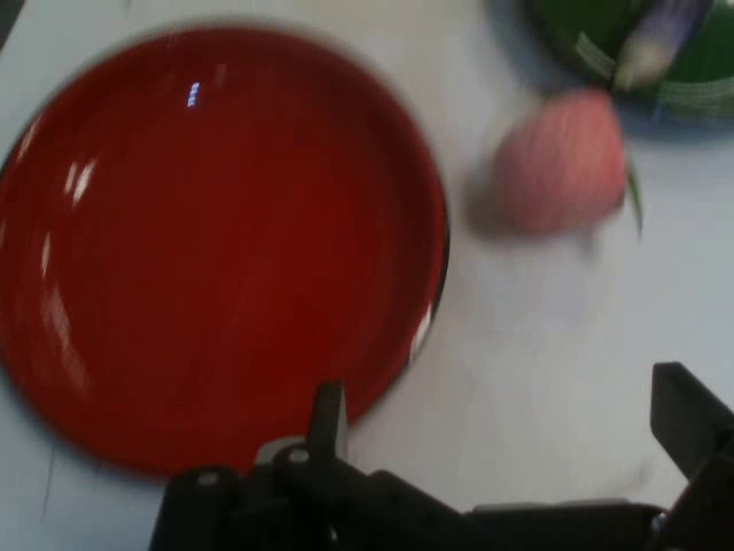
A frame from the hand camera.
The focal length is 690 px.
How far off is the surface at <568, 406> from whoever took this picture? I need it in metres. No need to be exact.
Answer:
0.37 meters
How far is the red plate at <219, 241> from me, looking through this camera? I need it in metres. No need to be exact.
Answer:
0.39 meters
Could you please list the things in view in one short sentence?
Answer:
I can see a red plate, a pinkish peach-like fruit, a green dish with a purple eggplant-like object, a white surface and a black gripper.
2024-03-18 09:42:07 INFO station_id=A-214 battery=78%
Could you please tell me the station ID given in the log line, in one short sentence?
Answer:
The station ID is A-214.
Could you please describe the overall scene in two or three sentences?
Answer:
A large, shiny red plate sits empty on a white surface, with a pinkish, peach-like fruit to its right. At the top right, part of a green dish holds a purple and pale object that looks like an eggplant. Black gripper fingers reach in along the bottom edge, and the picture is somewhat blurry.
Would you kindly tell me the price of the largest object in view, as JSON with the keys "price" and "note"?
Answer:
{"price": null, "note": "The price cannot be told from the photo."}
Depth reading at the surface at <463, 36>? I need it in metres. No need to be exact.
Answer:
0.43 meters
